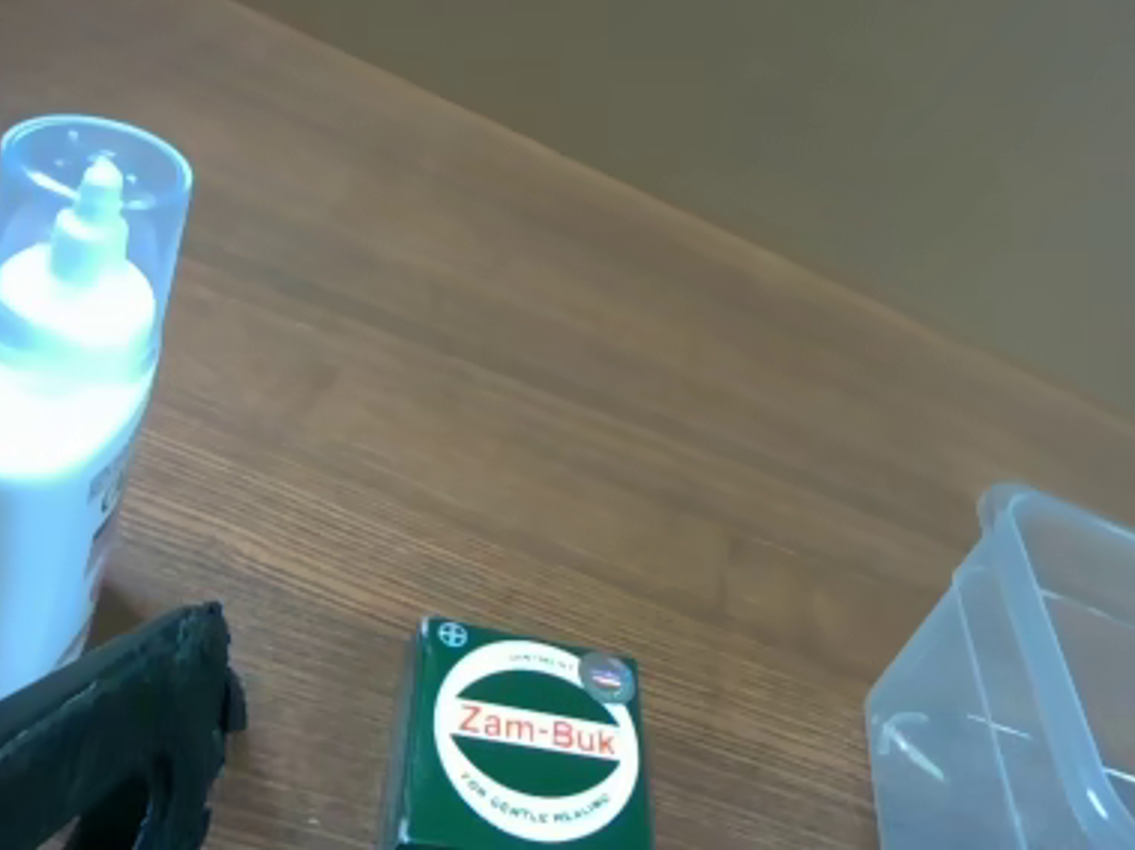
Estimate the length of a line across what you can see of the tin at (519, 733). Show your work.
Actual span ≈ 6.4 cm
Edges: (399, 733), (642, 733)
Span in the image = 642 − 399 = 243 px
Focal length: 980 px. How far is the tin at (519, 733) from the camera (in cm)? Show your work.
Depth = focal length × actual span ÷ span in the image = 980 × 6.4 ÷ 243 = 25.8 cm
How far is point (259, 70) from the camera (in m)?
0.513
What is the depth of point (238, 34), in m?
0.533
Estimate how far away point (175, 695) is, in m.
0.085
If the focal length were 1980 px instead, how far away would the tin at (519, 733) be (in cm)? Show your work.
Depth = focal length × actual span ÷ span in the image = 1980 × 6.4 ÷ 243 = 52.1 cm
